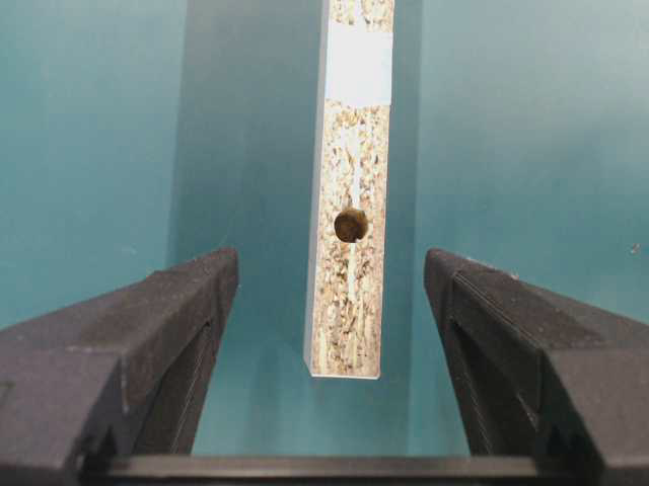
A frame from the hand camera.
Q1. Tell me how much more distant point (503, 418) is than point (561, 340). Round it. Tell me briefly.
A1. 3 centimeters farther.

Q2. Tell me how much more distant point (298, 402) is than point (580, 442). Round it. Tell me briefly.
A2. 11 centimeters farther.

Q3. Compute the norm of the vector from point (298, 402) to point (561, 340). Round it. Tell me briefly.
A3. About 11 centimeters apart.

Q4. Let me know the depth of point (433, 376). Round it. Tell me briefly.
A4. Close to 19 centimeters.

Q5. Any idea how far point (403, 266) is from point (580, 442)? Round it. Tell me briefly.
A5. Roughly 12 centimeters in a straight line.

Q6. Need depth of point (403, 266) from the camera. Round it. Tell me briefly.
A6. 19 centimeters.

